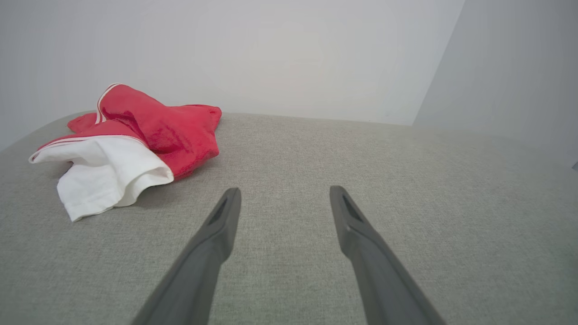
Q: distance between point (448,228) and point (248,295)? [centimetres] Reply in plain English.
Going straight from point (448,228) to point (248,295) covers 21.5cm.
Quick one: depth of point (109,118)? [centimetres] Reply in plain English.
Relative to the camera, point (109,118) sits at a depth of 29.5cm.
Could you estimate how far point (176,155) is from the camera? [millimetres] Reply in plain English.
The z-distance from the camera to point (176,155) is 256mm.
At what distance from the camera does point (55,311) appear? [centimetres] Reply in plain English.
The estimated depth of point (55,311) from the camera is 14.9cm.
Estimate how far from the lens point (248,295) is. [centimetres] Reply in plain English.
Point (248,295) lies at roughly 17.4cm from the camera.
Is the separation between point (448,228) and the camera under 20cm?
No.
